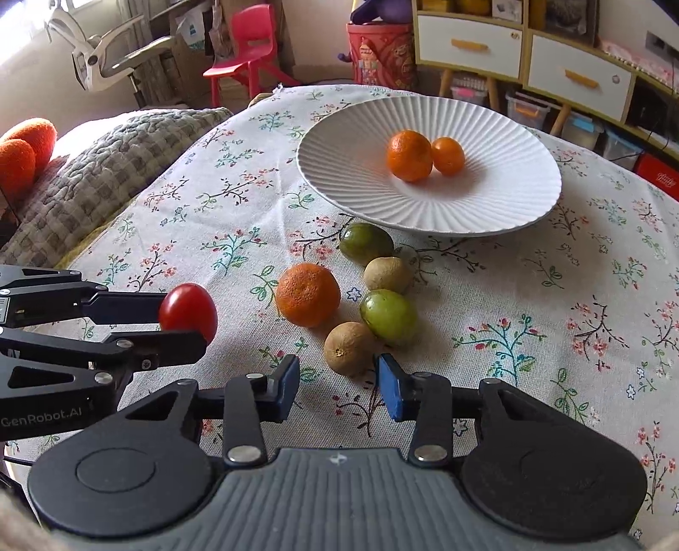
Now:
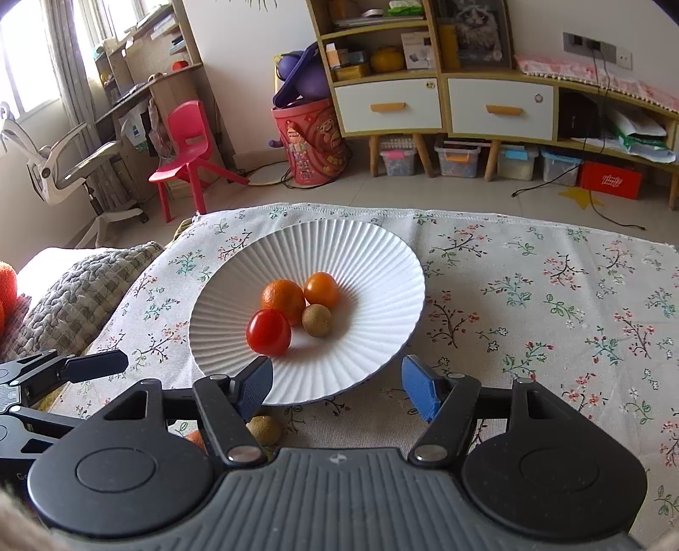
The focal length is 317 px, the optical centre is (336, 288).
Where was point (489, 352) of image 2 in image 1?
[600, 252]
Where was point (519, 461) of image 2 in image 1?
on the gripper
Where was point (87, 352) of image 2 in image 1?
[133, 201]
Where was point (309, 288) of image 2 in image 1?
[437, 146]
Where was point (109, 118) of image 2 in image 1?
[165, 17]
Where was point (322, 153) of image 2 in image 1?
[392, 75]
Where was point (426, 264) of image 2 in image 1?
hidden
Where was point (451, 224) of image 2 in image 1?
[552, 142]
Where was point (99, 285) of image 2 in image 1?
[159, 136]
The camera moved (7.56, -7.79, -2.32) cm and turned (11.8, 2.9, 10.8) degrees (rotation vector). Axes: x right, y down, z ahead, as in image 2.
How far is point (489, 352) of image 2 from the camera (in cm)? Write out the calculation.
In image 1: (600, 252)
Lens distortion: too large to triangulate
Depth ≈ 22.7 cm
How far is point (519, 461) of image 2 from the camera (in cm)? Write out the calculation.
In image 1: it moves with the camera, so can't triangulate
Depth ≈ 4.6 cm
